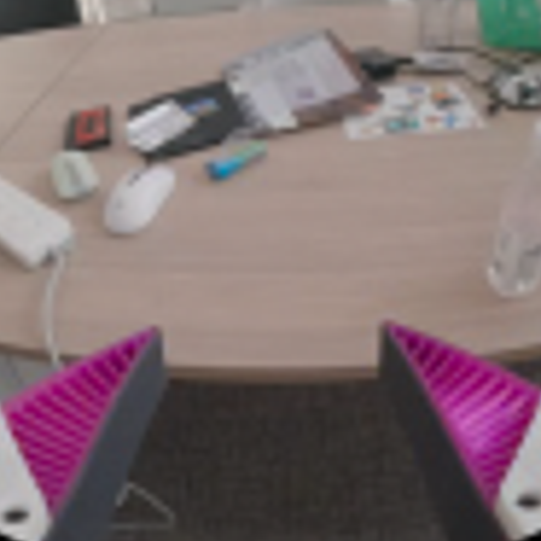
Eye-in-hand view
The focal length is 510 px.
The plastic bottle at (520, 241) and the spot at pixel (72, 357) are 43.0 centimetres apart.
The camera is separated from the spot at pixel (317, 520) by 121.1 centimetres.
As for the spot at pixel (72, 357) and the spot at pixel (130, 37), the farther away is the spot at pixel (130, 37).
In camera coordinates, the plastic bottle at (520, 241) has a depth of 41.2 centimetres.
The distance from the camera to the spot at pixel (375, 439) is 136.2 centimetres.
